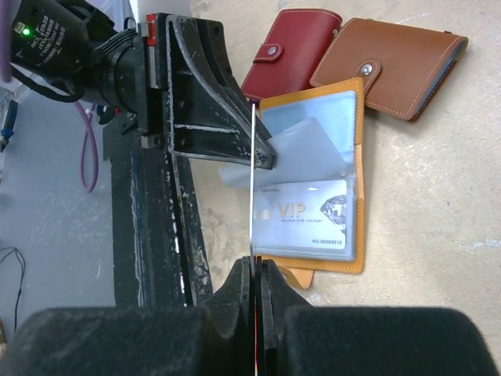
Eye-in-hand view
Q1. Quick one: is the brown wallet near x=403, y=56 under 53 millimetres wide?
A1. no

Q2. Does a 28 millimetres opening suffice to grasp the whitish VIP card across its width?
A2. no

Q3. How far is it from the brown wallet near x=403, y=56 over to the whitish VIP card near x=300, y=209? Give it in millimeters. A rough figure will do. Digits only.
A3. 147

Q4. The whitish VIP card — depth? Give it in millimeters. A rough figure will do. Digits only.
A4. 285

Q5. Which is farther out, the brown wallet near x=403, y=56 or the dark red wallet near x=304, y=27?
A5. dark red wallet

